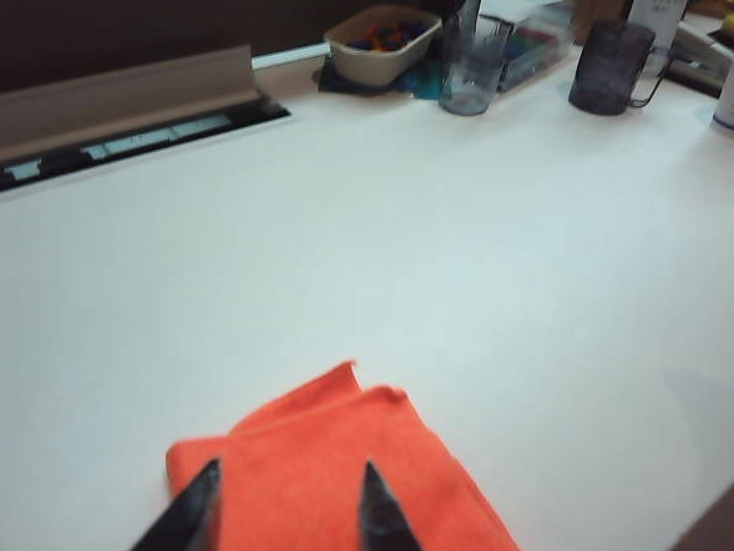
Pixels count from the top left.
- Compute the distance along the gripper's forward axis from the finger tips to the orange cloth at <337, 488>.
- 0.154 meters
- Estimate how far the orange cloth at <337, 488> sits to the left or right of the gripper tips.
- Right by 0.003 meters
- Which vertical way does the arm shift, in its camera's picture, to aim straight at the orange cloth at <337, 488>?
- Down
